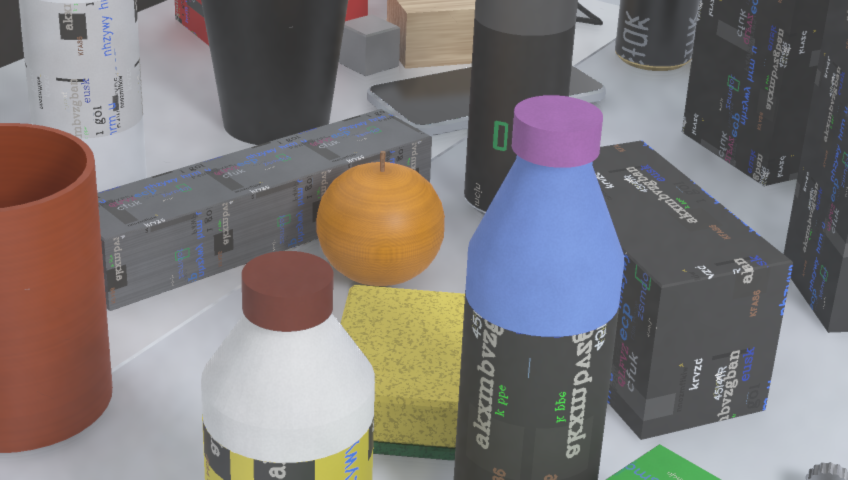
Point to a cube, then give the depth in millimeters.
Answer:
(370, 45), 954 millimeters

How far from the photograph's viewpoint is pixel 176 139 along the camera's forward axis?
0.87m

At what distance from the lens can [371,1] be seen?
108.9 cm

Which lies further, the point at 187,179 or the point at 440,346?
the point at 187,179

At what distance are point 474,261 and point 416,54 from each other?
0.48 meters

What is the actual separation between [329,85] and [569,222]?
0.40m

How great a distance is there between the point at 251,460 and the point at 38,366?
14.8 centimetres

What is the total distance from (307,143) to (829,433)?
12.14 inches

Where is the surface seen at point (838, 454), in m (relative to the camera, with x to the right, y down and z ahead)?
(0.178, 0.092, 0.628)

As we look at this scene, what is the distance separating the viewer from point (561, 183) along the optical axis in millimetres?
492

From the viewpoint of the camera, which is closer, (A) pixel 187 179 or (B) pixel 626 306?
(B) pixel 626 306

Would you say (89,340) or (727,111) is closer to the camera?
(89,340)

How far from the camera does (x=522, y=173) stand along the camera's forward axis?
1.631 ft

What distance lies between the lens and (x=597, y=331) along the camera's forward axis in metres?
0.51

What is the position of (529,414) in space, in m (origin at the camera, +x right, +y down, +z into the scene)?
(0.038, 0.062, 0.521)

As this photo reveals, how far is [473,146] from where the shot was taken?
2.591 ft

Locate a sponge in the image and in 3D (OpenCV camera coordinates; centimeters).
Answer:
(410,366), at (-0.6, 5.4, 62.2)

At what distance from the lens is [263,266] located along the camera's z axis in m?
0.48

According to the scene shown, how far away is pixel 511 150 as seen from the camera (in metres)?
0.78
